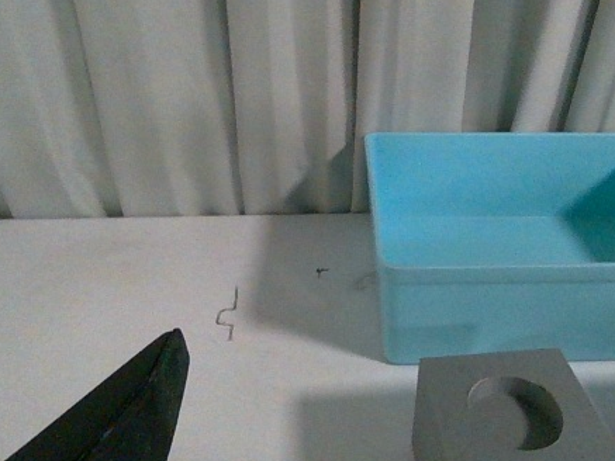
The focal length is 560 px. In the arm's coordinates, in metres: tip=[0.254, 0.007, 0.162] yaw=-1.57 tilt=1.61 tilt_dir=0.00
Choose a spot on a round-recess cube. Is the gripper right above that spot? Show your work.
Round-recess cube: at (515, 458)
Going straight down, the gripper lands: below the picture
Gap right in the picture ≈ 0.079 m
Gap up in the picture ≈ 0.111 m
Picture right, in the arm's axes = (cos(yaw), sin(yaw)) = (cos(-1.57), sin(-1.57)) = (0.001, -1.000)
Picture up, in the arm's axes = (-sin(yaw), cos(yaw)) = (1.000, 0.001)
Move = gap right × picture right + gap up × picture up = 0.079 × (0.001, -1.000) + 0.111 × (1.000, 0.001) = (0.111, -0.079) m
Target = tip + move = (0.254, 0.007) + (0.111, -0.079) = (0.365, -0.072) m
Length of the move = √(0.111² + (-0.079)²) = 0.136 m
Lined up (within 0.02 m)? 0.136 ≥ 0.02, so no
